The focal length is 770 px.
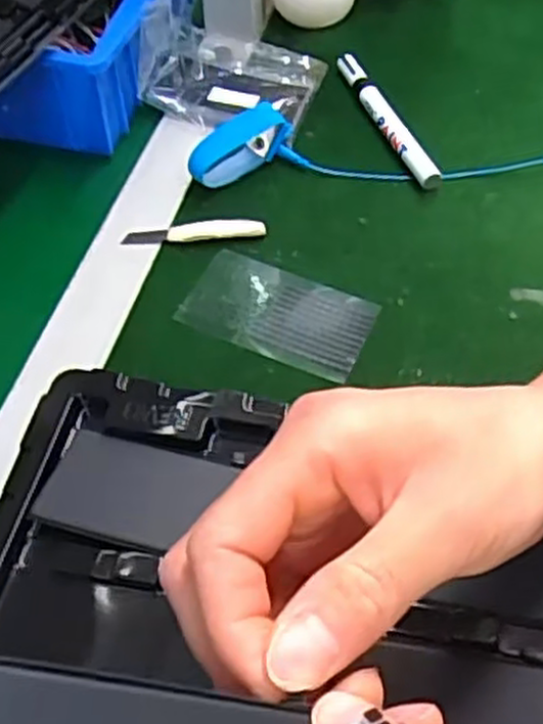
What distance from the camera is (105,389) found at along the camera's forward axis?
35.4 cm

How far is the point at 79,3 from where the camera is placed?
1.566ft

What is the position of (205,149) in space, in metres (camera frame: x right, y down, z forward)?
(-0.042, -0.137, 0.492)

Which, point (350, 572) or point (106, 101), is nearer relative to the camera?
point (350, 572)

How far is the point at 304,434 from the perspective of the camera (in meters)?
0.206

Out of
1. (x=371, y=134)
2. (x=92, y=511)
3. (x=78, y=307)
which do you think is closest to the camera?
(x=92, y=511)

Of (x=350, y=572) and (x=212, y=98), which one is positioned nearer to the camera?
(x=350, y=572)

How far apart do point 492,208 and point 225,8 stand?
0.268 m

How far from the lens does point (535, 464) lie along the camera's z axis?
8.30 inches

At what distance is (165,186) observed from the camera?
520mm

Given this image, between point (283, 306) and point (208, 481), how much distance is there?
15.4 centimetres

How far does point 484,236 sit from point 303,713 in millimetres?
367

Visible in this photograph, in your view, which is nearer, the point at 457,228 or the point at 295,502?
the point at 295,502

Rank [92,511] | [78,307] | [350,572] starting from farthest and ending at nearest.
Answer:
[78,307] → [92,511] → [350,572]

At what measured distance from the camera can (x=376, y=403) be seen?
0.214 meters

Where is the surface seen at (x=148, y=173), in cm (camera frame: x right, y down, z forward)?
(-8.2, -12.8, 52.4)

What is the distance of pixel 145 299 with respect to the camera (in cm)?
46.4

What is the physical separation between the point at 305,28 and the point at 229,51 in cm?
7.1

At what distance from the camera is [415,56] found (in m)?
0.584

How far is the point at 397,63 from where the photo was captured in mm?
575

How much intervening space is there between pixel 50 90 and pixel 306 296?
0.675ft

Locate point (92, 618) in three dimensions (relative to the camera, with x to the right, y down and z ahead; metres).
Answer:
(-0.066, 0.095, 0.314)

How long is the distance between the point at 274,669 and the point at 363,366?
268 millimetres
